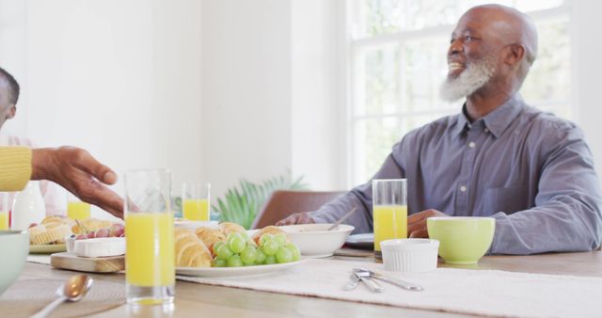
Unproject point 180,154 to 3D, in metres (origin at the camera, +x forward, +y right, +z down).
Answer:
(4.61, -0.84, -0.03)

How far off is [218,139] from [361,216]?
264 centimetres

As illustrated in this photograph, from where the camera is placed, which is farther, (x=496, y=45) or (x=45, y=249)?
(x=496, y=45)

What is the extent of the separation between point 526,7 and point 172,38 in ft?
7.68

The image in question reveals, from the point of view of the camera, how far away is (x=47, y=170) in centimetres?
118

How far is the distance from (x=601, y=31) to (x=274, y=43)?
199cm

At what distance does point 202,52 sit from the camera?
477 cm

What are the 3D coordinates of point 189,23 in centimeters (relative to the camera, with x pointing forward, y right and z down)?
(470, -79, -97)

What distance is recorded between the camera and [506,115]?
2160 millimetres

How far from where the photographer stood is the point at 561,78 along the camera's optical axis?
11.5 ft

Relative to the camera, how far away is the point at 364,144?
4.33 metres

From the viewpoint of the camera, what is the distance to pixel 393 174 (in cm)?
238

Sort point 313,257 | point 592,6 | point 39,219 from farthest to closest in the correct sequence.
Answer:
1. point 592,6
2. point 39,219
3. point 313,257

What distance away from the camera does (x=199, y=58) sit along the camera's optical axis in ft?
15.6

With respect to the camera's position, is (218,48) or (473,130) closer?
(473,130)

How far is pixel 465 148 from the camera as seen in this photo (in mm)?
2197

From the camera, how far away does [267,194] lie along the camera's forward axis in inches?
161

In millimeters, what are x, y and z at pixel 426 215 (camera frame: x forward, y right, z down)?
(1495, 284, 129)

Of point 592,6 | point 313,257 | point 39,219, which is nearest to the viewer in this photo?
point 313,257

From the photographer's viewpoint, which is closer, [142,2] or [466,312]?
[466,312]

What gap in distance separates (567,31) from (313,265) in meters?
2.74

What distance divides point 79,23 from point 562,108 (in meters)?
2.84

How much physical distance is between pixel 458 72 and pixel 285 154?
1963 millimetres
